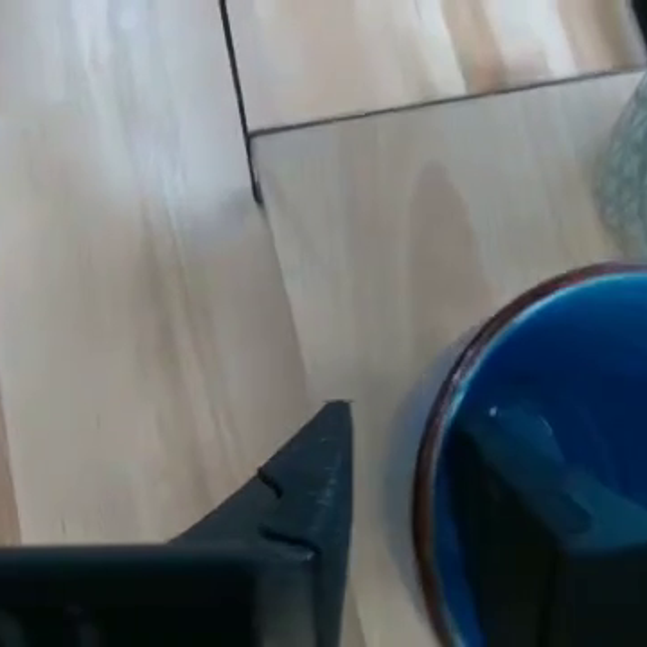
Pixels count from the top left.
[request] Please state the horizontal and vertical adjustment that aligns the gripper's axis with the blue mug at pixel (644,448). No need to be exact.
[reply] 6 cm right / 2 cm down
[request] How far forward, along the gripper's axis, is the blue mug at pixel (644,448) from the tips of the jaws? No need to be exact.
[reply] 2 cm
